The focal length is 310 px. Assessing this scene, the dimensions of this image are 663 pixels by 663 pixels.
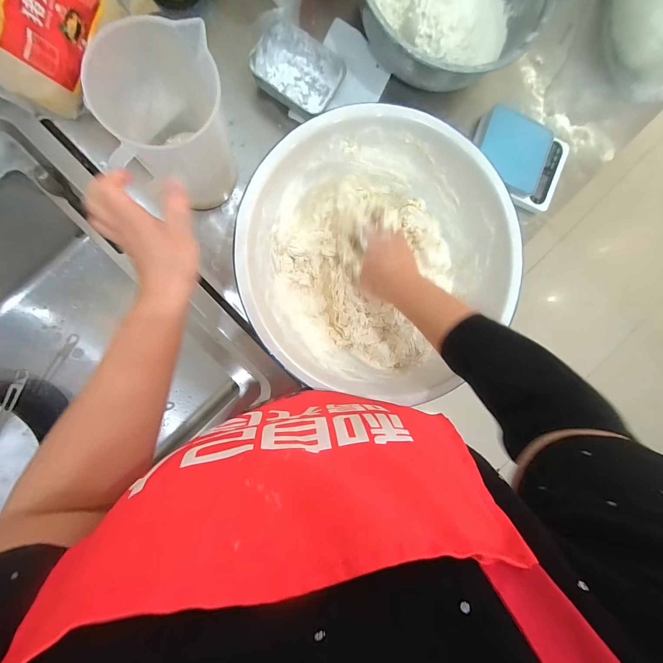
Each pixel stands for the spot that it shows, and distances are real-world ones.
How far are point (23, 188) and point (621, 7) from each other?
3.886ft

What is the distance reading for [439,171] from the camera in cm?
49.3

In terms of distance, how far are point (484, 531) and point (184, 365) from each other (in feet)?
2.56

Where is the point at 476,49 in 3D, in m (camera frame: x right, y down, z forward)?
(0.257, -0.499, 0.556)

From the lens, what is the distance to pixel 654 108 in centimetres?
63.2

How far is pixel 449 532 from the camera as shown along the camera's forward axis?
0.15m

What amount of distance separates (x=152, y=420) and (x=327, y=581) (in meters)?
0.24

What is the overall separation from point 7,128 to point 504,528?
0.79 metres

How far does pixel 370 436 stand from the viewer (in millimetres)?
215

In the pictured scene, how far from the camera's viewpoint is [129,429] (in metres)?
0.29

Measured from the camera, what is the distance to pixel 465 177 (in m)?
0.48

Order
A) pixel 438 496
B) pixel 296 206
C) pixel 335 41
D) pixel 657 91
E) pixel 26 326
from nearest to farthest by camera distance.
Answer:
pixel 438 496 < pixel 296 206 < pixel 335 41 < pixel 657 91 < pixel 26 326

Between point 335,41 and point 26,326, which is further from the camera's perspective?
point 26,326

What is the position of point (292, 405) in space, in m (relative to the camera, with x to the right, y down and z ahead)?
(-0.038, 0.072, 0.306)

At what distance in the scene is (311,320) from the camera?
0.52m

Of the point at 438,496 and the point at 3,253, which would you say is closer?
the point at 438,496

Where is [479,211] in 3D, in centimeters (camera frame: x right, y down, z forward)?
(23.0, -18.5, 48.7)

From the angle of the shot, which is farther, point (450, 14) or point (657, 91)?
point (657, 91)

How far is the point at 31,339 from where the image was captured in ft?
2.45

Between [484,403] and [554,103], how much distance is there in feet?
2.19

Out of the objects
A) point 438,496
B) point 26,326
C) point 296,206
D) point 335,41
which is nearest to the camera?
point 438,496

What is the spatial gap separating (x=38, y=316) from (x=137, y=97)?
63.0cm

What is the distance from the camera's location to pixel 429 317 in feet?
1.26
